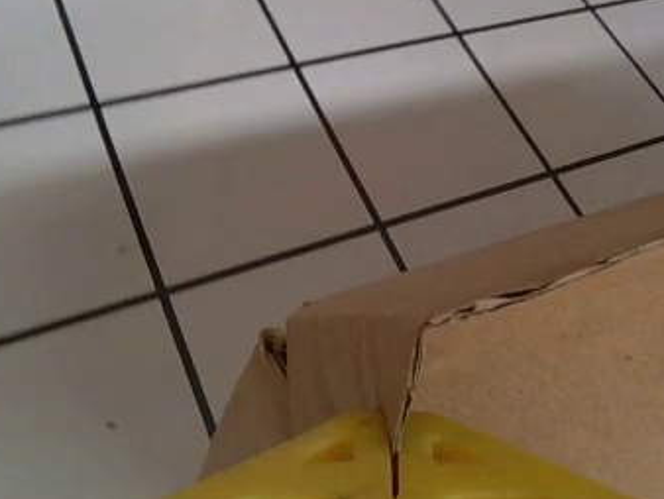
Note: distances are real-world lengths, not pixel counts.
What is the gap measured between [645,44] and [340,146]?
21.7 cm

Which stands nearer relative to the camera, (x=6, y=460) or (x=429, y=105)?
(x=6, y=460)

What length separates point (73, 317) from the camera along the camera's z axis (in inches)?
12.02

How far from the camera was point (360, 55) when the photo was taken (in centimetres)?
40.2

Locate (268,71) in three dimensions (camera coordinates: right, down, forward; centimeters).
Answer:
(-3.2, -8.9, 38.5)

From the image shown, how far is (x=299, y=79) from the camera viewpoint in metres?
0.387

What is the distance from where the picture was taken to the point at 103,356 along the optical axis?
0.300m

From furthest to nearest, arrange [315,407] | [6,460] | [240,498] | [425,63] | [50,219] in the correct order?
1. [425,63]
2. [50,219]
3. [6,460]
4. [315,407]
5. [240,498]

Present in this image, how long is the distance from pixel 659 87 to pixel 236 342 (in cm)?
28.9

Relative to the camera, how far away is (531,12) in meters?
0.447

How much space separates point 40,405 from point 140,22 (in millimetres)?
195

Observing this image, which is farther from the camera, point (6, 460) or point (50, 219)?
point (50, 219)

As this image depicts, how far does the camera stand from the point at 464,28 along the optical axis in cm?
42.8

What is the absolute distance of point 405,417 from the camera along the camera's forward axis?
0.295ft

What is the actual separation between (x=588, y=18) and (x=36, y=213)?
33.1 centimetres

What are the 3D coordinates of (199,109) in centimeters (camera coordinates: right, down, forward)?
(-6.2, -6.6, 36.6)

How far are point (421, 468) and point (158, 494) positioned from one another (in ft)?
0.727

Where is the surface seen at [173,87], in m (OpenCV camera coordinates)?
(-0.075, -0.077, 0.370)

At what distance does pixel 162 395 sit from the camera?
0.974 ft

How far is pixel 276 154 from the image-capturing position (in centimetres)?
36.1

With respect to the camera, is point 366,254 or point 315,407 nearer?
point 315,407

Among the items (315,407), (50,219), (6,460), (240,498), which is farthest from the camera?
(50,219)

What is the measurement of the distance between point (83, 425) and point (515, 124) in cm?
24.9
